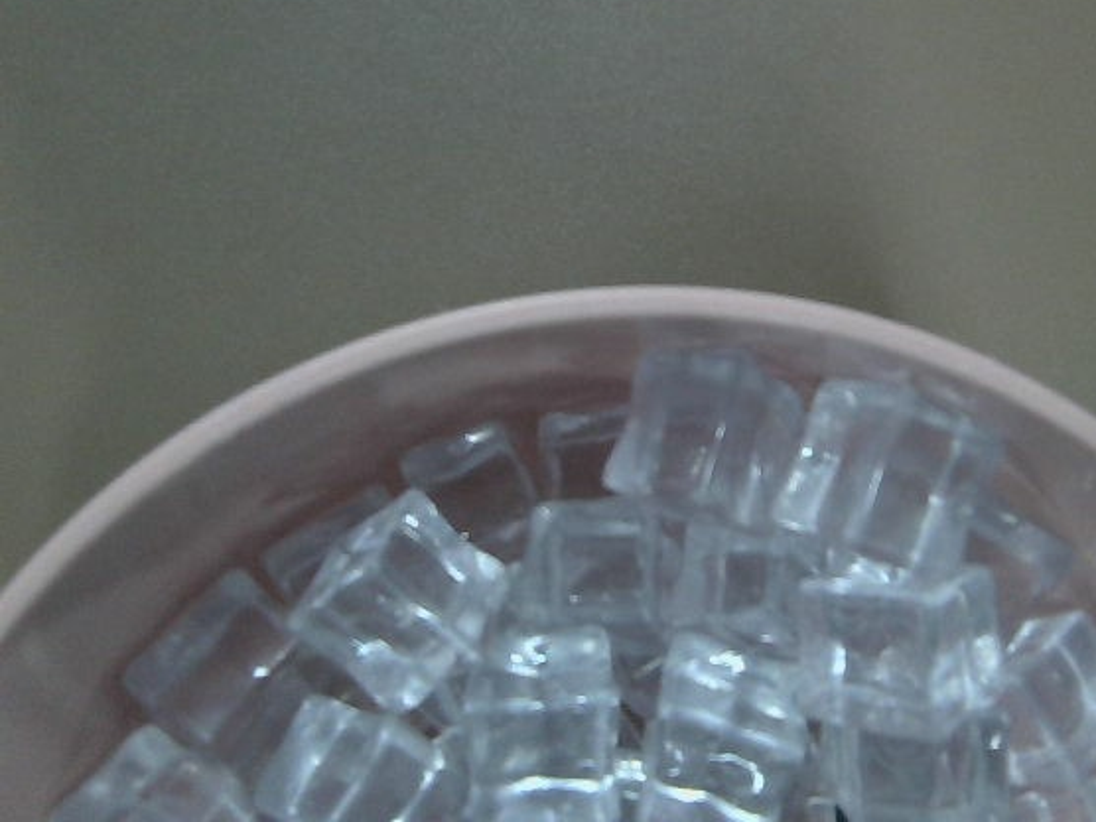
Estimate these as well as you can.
Estimate the ice at (401, 600)'s real width, not how big it looks in the image.
A. 3.0 centimeters
B. 5.4 centimeters
Answer:
A. 3.0 centimeters
